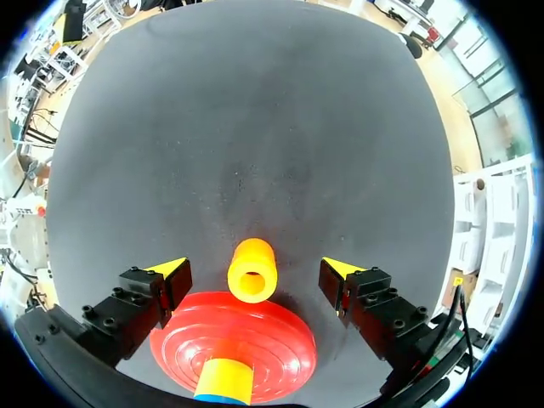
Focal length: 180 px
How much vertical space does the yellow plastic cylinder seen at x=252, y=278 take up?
about 49 mm
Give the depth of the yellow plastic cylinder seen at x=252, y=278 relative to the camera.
about 94 mm
